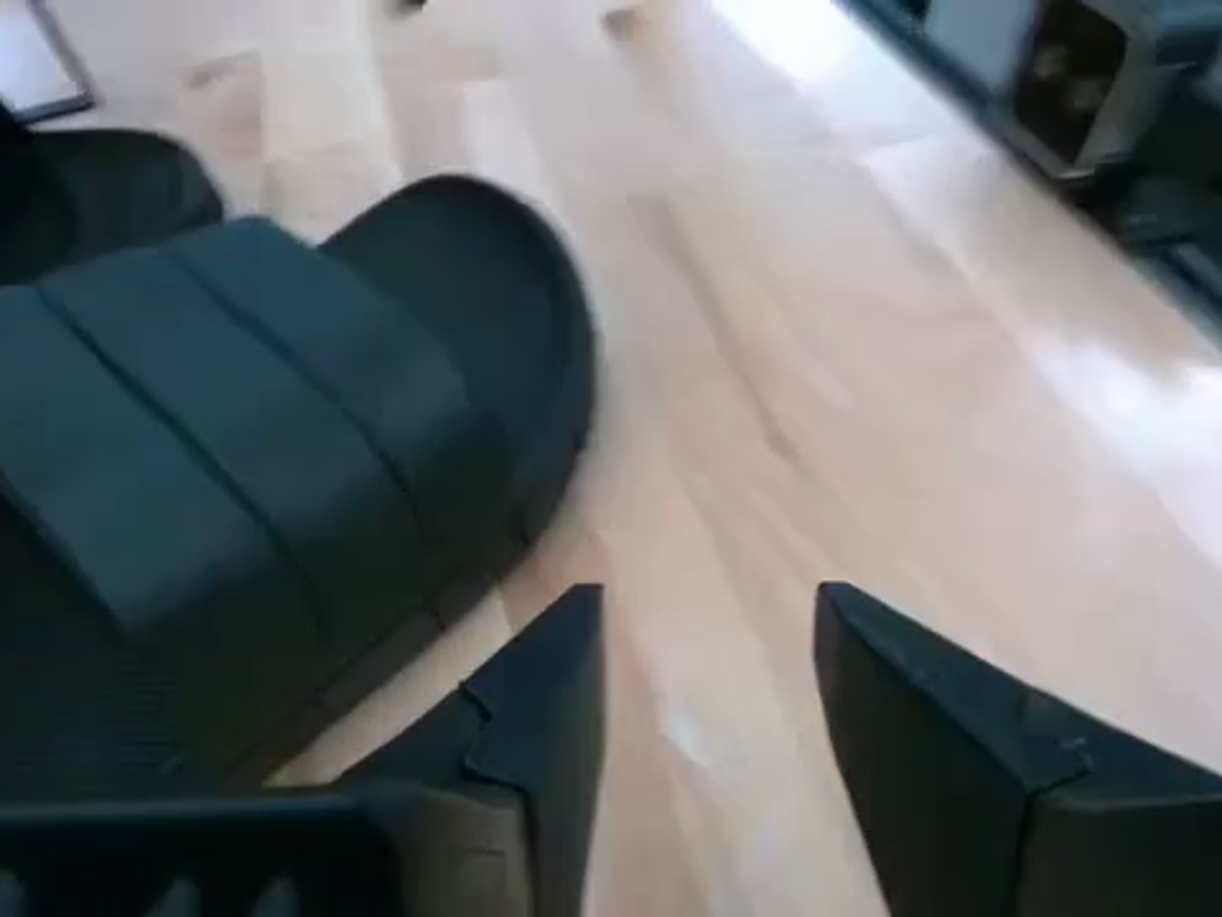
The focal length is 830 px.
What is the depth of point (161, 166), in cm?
25.5
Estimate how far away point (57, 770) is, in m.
0.15
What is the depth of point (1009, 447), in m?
0.19
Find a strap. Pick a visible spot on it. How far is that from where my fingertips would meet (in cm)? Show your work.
Where the fingertips would meet: at (709, 611), depth ≈ 11.0 cm
Strap: at (143, 416), depth ≈ 15.0 cm
Ahead = object depth − fingertip depth = 15.0 − 11.0 = 4.0 cm
Right of the fingertips ≈ -10.0 cm
Down from the fingertips ≈ -2.8 cm
Straight-line distance = √(ahead² + right² + down²) = √(4.0² + (-10.0)² + (-2.8)²) = 11.1 cm
